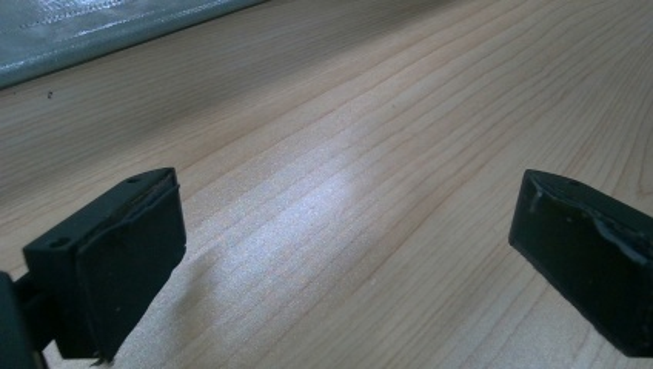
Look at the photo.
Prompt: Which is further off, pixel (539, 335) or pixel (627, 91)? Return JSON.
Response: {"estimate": "pixel (627, 91)"}

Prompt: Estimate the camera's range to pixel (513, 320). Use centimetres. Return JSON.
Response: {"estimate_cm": 11.9}

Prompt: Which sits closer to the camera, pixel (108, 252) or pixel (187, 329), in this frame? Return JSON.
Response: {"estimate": "pixel (108, 252)"}

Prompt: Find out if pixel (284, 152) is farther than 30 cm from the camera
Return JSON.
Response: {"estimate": false}

